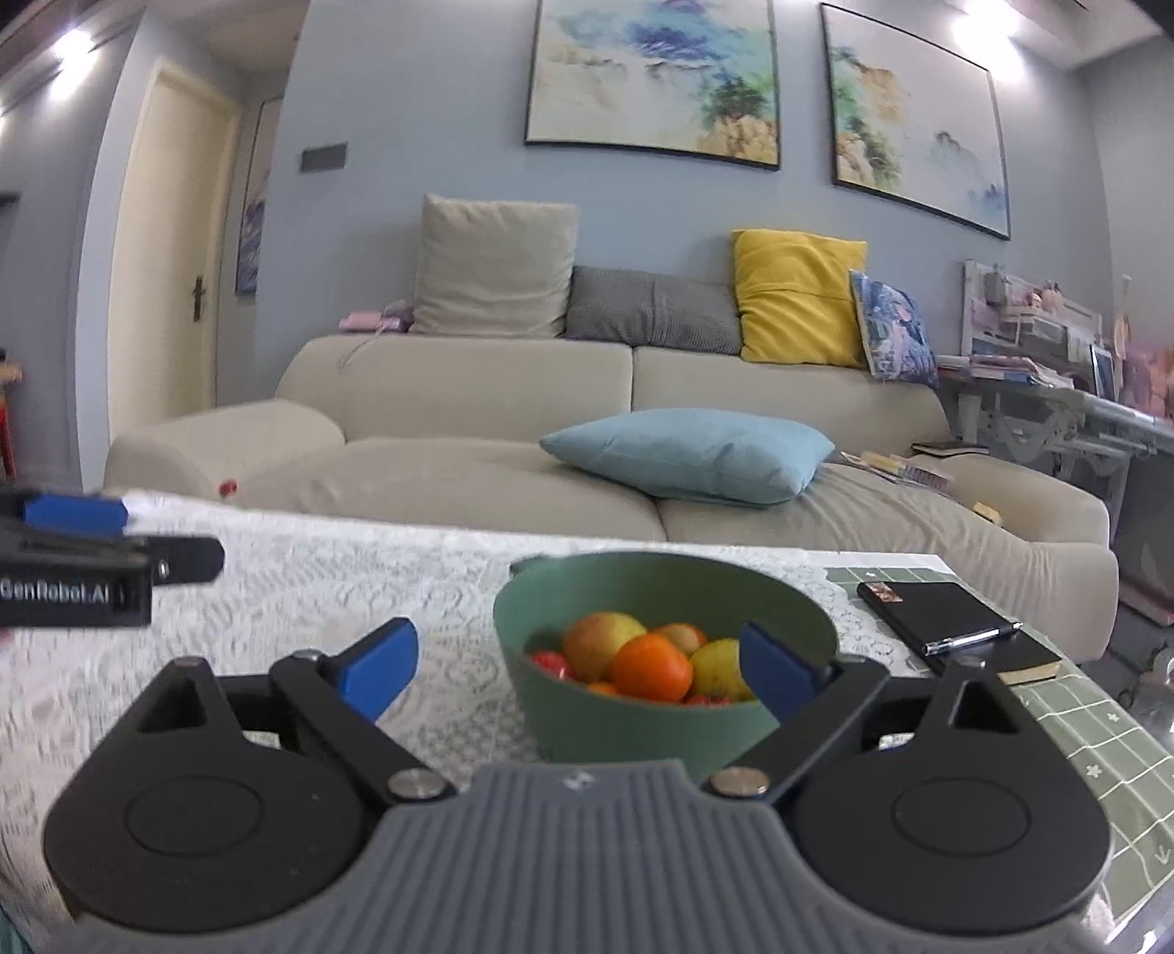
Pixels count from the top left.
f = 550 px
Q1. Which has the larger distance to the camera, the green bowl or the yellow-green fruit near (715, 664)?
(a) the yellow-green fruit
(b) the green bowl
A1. a

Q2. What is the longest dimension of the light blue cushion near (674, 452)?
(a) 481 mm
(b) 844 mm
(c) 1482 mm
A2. a

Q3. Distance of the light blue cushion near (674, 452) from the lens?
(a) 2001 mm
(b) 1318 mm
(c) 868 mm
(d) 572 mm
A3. c

